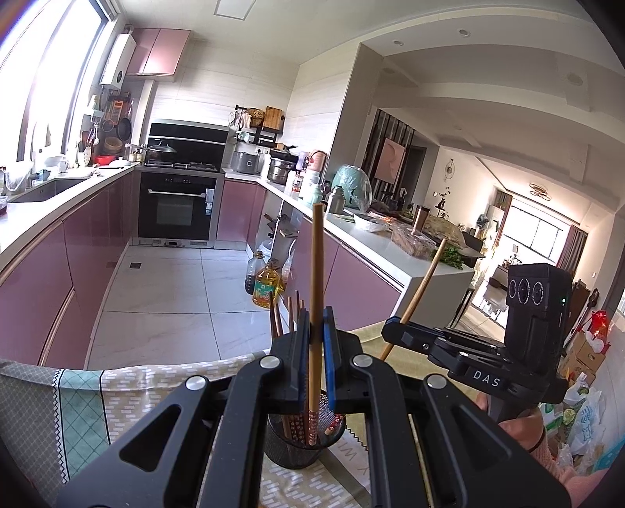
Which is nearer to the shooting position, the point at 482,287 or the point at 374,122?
the point at 374,122

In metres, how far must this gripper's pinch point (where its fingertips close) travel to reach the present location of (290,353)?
0.05

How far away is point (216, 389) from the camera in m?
0.07

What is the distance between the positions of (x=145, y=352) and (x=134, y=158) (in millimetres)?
1763

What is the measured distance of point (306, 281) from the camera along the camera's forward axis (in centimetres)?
133.1

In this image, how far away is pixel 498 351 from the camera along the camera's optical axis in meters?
0.15

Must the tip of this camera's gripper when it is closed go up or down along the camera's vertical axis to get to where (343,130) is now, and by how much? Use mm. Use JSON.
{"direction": "up", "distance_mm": 945}

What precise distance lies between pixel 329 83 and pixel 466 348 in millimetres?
2153

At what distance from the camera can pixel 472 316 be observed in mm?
3215

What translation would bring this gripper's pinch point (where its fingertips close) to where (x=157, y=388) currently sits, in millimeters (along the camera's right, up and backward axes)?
(-216, -152, -110)

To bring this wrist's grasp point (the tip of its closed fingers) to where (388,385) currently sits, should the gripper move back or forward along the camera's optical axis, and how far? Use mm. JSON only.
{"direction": "back", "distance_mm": 68}

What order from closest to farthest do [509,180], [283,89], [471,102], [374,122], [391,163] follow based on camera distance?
[471,102]
[283,89]
[374,122]
[391,163]
[509,180]

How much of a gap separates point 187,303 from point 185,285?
0.708ft

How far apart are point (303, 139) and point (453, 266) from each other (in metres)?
1.68

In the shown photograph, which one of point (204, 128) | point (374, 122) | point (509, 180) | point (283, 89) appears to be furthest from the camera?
point (509, 180)

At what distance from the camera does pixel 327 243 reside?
113.6 cm

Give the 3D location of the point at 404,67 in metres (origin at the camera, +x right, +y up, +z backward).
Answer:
(0.912, 1.873, -1.768)

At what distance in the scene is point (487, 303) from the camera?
3.40 meters

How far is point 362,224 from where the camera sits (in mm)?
1117

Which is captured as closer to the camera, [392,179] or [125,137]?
[125,137]

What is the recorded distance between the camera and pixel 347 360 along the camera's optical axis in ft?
0.26

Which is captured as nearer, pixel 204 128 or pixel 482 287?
pixel 204 128

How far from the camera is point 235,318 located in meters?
1.45

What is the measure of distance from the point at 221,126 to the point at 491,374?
262.3 cm

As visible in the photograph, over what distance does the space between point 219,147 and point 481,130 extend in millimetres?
3408

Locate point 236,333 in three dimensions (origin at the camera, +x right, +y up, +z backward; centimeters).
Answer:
(-46.6, -47.8, -132.9)

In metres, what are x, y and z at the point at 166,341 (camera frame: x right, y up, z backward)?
(-0.805, -0.480, -1.071)
